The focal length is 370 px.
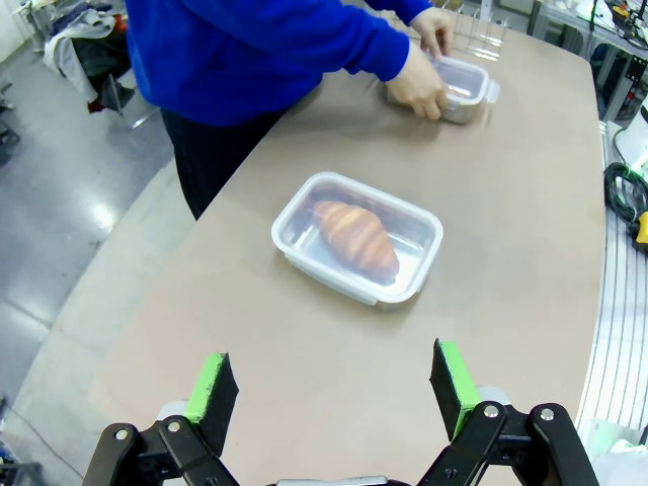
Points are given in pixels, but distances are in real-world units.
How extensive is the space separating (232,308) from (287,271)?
3.40 inches

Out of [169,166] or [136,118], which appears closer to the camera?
[169,166]

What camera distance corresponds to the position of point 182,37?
0.448 meters

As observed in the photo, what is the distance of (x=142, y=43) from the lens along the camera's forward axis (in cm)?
46.2

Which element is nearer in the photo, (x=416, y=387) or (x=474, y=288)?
(x=416, y=387)

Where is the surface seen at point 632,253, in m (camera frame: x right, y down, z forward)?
(0.666, 0.011, 0.598)

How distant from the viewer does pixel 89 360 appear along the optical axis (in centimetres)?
136.5

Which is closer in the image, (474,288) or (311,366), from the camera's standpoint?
(311,366)

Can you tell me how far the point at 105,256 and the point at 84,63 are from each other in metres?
1.085

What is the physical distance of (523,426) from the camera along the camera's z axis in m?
0.091

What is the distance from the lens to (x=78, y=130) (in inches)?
85.70

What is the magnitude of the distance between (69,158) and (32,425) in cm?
171.9

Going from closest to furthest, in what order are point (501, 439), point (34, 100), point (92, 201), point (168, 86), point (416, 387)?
point (501, 439) → point (416, 387) → point (168, 86) → point (92, 201) → point (34, 100)

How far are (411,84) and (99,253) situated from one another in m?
1.726

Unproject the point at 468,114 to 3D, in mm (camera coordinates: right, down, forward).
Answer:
(248, -231, 576)

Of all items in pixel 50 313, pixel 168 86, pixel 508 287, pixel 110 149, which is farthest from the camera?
pixel 110 149

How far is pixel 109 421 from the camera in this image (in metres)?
0.389

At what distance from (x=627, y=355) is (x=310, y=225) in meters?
0.631

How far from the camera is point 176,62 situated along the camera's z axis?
0.483 metres

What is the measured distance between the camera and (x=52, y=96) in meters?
2.562

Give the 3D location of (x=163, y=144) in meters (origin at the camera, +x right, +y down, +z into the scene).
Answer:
(-0.954, -0.616, 1.972)

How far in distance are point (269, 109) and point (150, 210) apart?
4.509 feet

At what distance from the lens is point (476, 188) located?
531 mm
